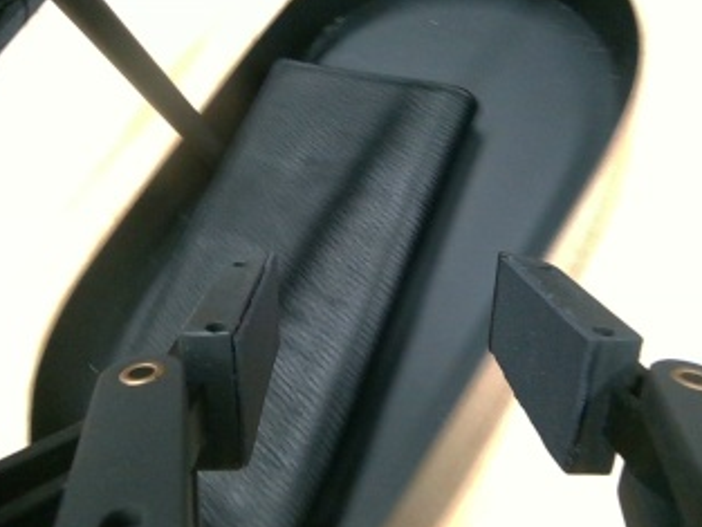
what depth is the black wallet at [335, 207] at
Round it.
It's 7 inches away.
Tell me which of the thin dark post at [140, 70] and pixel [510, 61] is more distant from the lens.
Pixel [510, 61] is more distant.
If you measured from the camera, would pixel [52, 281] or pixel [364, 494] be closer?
Looks like pixel [364, 494].
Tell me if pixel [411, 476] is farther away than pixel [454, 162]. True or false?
false
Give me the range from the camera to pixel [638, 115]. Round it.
I'd estimate 8 inches.
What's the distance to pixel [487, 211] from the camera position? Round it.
The camera is 8 inches from pixel [487, 211].
